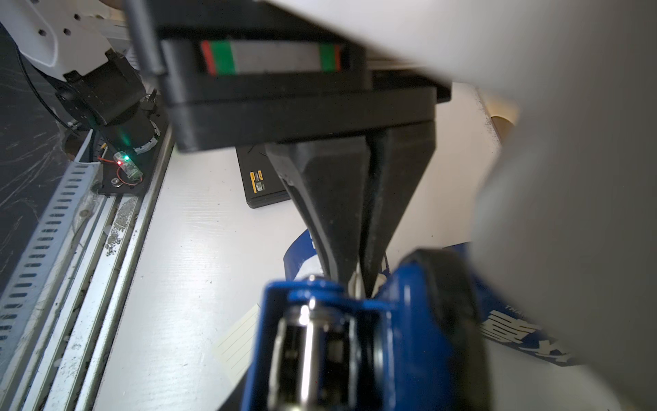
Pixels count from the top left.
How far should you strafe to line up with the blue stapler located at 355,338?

Just about 4 millimetres right.

